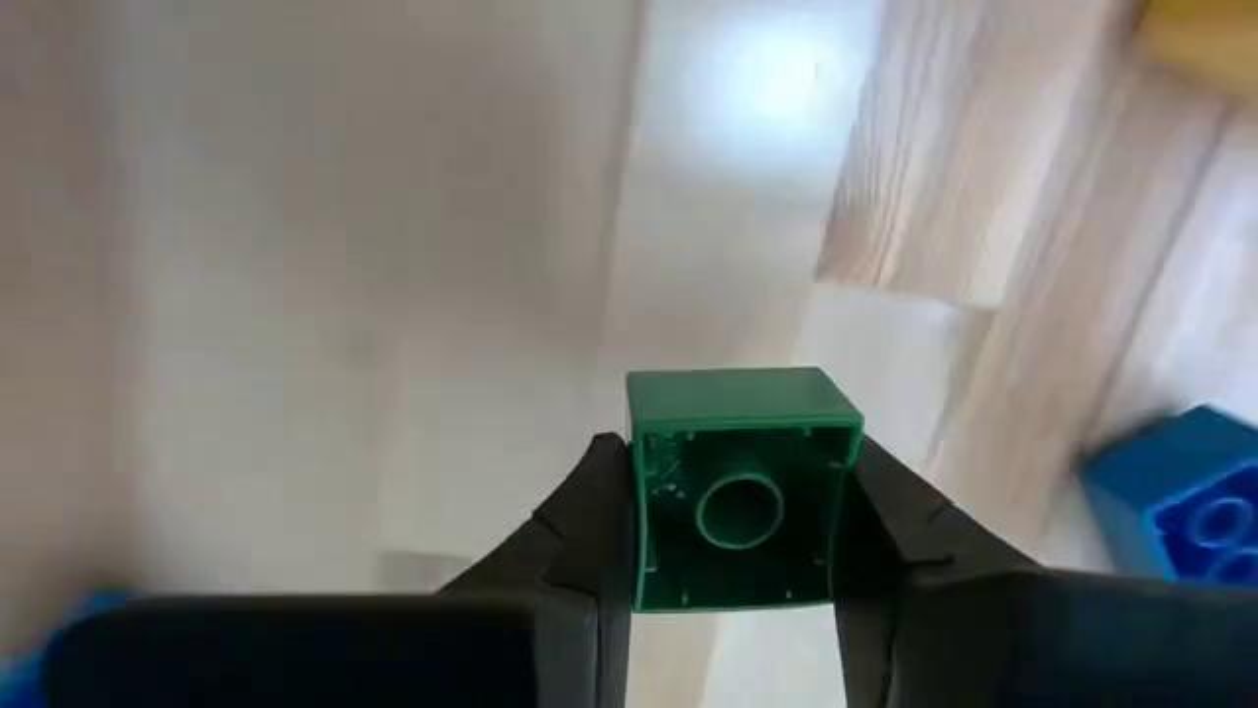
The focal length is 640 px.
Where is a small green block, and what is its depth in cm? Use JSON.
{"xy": [743, 433], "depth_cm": 8.6}
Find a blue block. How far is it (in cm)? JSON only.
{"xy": [1172, 480], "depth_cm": 14.5}
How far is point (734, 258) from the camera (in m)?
0.141
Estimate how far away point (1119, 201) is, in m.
0.143
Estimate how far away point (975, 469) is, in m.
0.165
